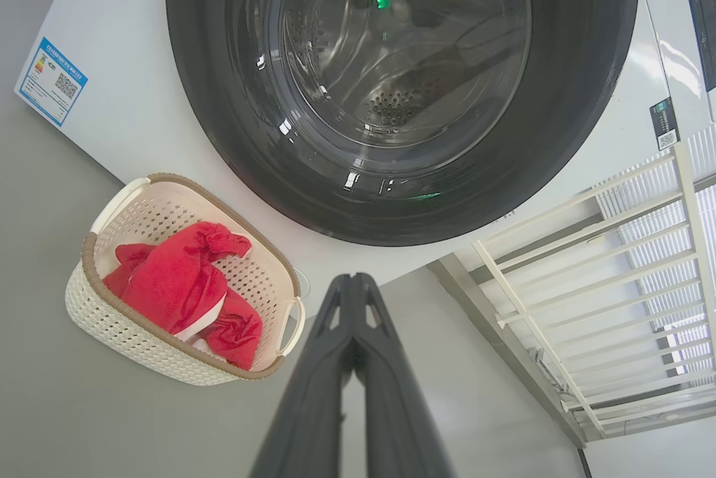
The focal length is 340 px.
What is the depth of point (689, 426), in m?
2.271
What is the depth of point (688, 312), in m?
1.807
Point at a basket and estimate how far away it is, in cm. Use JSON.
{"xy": [160, 202], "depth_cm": 52.1}
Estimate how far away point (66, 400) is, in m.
0.397
